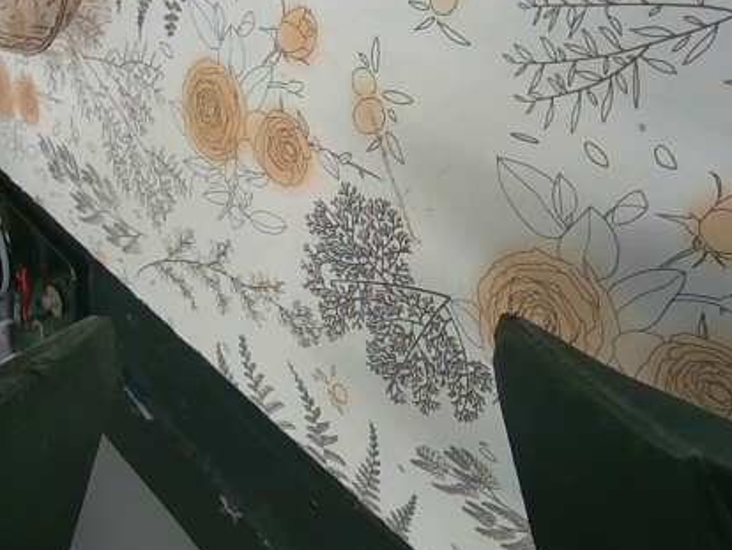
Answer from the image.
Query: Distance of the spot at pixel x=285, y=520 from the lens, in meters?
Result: approximately 0.306 m
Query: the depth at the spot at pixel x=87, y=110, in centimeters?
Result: approximately 32.9 cm
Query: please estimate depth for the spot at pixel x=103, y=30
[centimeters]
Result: approximately 29.9 cm
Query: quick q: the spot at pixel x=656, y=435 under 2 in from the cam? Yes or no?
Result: no
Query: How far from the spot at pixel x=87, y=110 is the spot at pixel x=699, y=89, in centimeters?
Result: approximately 27.8 cm
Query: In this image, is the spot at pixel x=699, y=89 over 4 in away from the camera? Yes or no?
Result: yes
